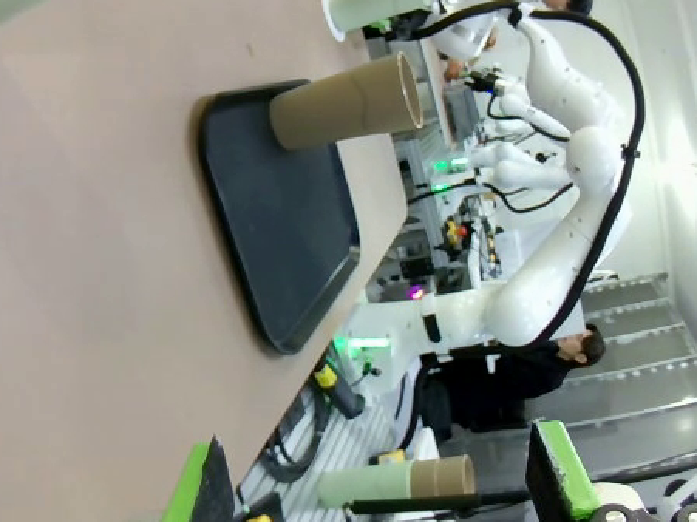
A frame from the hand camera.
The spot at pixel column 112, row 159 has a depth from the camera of 14.4 inches.
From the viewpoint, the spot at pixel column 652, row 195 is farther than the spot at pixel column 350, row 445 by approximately 141.1 inches.
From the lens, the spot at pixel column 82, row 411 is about 12.0 inches away.
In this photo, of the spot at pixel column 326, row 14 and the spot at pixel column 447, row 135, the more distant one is the spot at pixel column 447, row 135.
